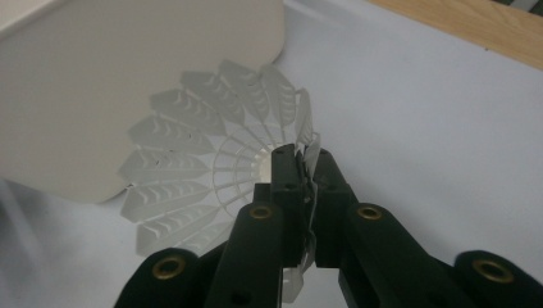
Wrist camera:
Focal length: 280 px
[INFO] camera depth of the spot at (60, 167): 17.4cm.
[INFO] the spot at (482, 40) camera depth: 28.9cm.
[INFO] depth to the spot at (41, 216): 23.9cm.
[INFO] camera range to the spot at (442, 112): 23.6cm.
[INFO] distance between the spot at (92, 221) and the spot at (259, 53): 20.0cm.
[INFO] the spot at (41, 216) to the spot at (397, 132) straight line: 31.3cm.
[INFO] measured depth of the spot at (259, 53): 24.4cm.
